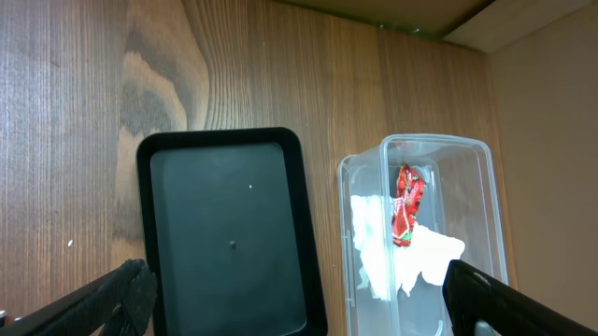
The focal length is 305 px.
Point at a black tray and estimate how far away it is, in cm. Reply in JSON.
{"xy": [229, 233], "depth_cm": 37.3}
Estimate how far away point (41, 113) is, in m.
0.321
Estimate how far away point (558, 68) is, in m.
0.493
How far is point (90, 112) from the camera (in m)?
0.337
